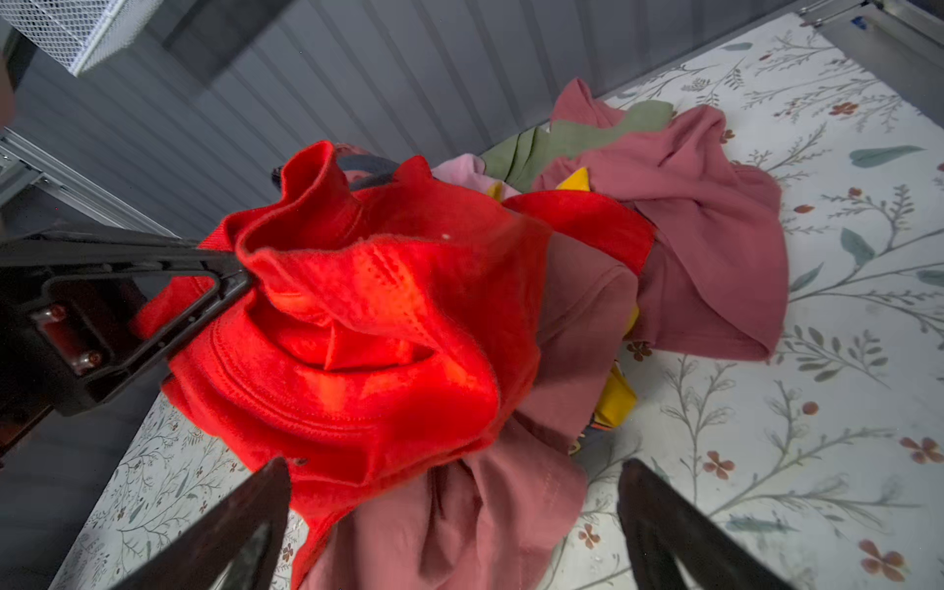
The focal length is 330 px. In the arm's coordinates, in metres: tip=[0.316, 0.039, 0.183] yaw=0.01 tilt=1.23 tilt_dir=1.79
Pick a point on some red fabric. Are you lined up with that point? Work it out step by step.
Red fabric: at (365, 369)
Where the gripper would land if lowered straight down: (568, 529)
Offset right in the picture ≈ -0.046 m
Offset up in the picture ≈ 0.045 m
Picture right, in the arm's axes = (cos(yaw), sin(yaw)) = (cos(0.01), sin(0.01)) = (1.000, 0.010)
Picture up, in the arm's axes = (-sin(yaw), cos(yaw)) = (-0.010, 1.000)
Move = offset right × picture right + offset up × picture up = -0.046 × (1.000, 0.010) + 0.045 × (-0.010, 1.000) = (-0.046, 0.045) m
New position = tip + move = (0.316, 0.039) + (-0.046, 0.045) = (0.270, 0.084) m
Distance to move = √((-0.046)² + 0.045²) = 0.064 m
Lined up (within 0.02 m)? 0.064 ≥ 0.02, so no
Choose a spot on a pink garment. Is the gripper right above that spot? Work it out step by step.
Pink garment: at (713, 281)
Where the gripper would land if lowered straight down: (568, 529)
Offset right in the picture ≈ 0.123 m
Offset up in the picture ≈ 0.126 m
Picture right, in the arm's axes = (cos(yaw), sin(yaw)) = (cos(0.01), sin(0.01)) = (1.000, 0.010)
Picture up, in the arm's axes = (-sin(yaw), cos(yaw)) = (-0.010, 1.000)
Move = offset right × picture right + offset up × picture up = 0.123 × (1.000, 0.010) + 0.126 × (-0.010, 1.000) = (0.122, 0.127) m
New position = tip + move = (0.316, 0.039) + (0.122, 0.127) = (0.438, 0.166) m
Distance to move = √(0.122² + 0.127²) = 0.176 m
Lined up (within 0.02 m)? 0.176 ≥ 0.02, so no
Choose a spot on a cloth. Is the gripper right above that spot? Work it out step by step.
Cloth: at (460, 170)
Where the gripper would land if lowered straight down: (568, 529)
Offset right in the picture ≈ -0.050 m
Offset up in the picture ≈ 0.347 m
Picture right, in the arm's axes = (cos(yaw), sin(yaw)) = (cos(0.01), sin(0.01)) = (1.000, 0.010)
Picture up, in the arm's axes = (-sin(yaw), cos(yaw)) = (-0.010, 1.000)
Move = offset right × picture right + offset up × picture up = -0.050 × (1.000, 0.010) + 0.347 × (-0.010, 1.000) = (-0.053, 0.346) m
New position = tip + move = (0.316, 0.039) + (-0.053, 0.346) = (0.263, 0.385) m
Distance to move = √((-0.053)² + 0.346²) = 0.350 m
Lined up (within 0.02 m)? 0.350 ≥ 0.02, so no
